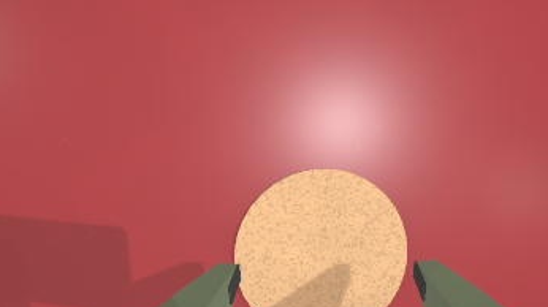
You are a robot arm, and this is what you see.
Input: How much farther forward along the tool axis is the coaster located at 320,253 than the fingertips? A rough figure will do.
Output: 5 centimetres
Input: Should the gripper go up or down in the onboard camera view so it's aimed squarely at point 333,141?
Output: Up
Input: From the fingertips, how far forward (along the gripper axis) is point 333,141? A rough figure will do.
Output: 7 centimetres
